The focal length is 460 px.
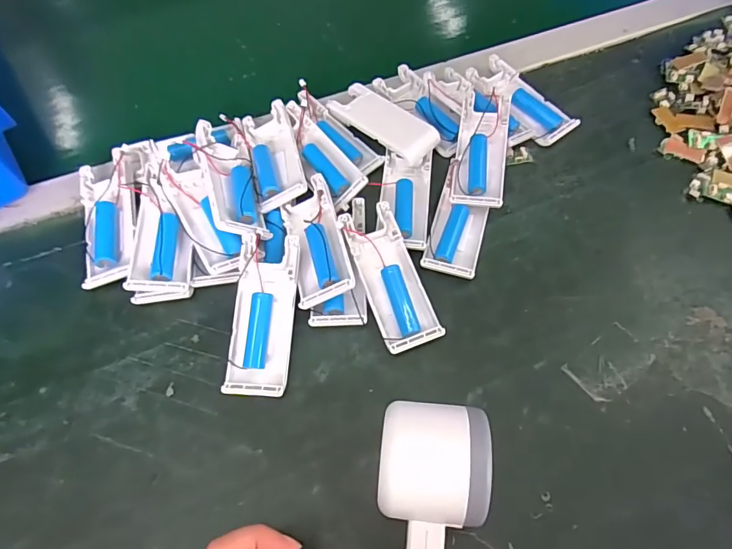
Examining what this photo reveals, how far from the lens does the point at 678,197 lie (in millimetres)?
362

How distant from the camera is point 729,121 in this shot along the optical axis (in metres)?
0.384

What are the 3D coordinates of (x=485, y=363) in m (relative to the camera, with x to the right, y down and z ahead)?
(0.080, 0.059, 0.303)

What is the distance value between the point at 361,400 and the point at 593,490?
146 millimetres

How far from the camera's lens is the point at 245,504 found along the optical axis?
0.879 ft

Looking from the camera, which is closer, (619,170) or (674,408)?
(674,408)

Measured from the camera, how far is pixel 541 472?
27.1 cm

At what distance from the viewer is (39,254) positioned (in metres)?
0.352

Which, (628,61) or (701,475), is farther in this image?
(628,61)

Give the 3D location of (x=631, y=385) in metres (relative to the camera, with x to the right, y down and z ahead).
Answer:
(0.172, 0.072, 0.292)

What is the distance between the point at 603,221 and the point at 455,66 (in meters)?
0.198

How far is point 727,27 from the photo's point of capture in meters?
0.448

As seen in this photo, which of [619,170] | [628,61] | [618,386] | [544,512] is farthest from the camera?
[628,61]

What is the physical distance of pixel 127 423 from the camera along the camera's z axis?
29.2cm

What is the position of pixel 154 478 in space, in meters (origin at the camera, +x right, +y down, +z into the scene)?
(-0.124, 0.120, 0.274)

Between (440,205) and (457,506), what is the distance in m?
0.219

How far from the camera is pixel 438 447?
22.6 cm

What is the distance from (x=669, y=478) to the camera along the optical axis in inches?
10.47

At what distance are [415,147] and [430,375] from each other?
18.3 cm

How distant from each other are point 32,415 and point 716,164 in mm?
535

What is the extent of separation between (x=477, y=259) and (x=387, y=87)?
18.6 cm

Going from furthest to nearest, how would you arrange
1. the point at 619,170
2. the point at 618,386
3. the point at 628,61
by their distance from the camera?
the point at 628,61 > the point at 619,170 > the point at 618,386

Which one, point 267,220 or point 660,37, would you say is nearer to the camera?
point 267,220
